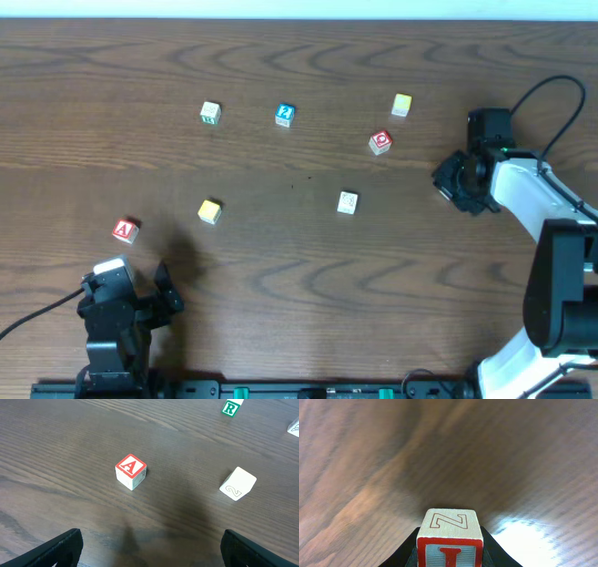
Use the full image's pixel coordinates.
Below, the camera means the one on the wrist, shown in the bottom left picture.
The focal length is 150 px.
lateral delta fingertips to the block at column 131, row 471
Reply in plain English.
Looks like 2.3 cm left.
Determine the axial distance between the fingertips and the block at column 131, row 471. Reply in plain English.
Close to 10.8 cm.
